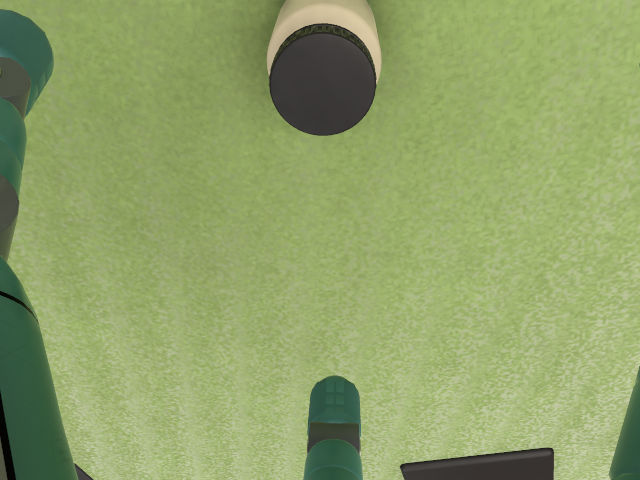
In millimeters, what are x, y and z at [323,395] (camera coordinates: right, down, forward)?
(1, 54, 176)

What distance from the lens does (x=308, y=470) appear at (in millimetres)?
149

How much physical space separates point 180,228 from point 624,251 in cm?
33.0

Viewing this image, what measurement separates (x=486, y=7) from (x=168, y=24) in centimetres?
17.5

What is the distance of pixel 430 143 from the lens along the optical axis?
324 mm

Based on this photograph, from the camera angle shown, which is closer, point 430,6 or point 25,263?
point 430,6

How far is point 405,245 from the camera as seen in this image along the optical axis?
377mm

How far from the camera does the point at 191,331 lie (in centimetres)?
44.5

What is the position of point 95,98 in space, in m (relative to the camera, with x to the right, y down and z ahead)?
(-0.138, -0.087, 0.311)

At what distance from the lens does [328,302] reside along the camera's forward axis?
16.43 inches

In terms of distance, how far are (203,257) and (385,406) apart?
24.9cm

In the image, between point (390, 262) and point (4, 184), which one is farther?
point (390, 262)

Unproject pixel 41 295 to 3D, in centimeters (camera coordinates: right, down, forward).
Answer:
(-23.3, 4.6, 42.2)

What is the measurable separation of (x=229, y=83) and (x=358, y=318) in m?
0.222

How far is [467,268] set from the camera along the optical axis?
390 millimetres

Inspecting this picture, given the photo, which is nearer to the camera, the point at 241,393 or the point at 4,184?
the point at 4,184

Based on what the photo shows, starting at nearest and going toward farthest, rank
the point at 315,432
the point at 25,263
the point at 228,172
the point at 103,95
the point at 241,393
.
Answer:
the point at 315,432
the point at 103,95
the point at 228,172
the point at 25,263
the point at 241,393

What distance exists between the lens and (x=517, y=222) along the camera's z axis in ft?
1.184

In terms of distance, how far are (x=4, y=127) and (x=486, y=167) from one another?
0.299 meters

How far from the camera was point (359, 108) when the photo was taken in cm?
22.9

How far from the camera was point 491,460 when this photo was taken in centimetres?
55.7

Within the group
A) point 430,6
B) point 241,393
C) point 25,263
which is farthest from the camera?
point 241,393

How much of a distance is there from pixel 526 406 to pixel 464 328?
0.456ft
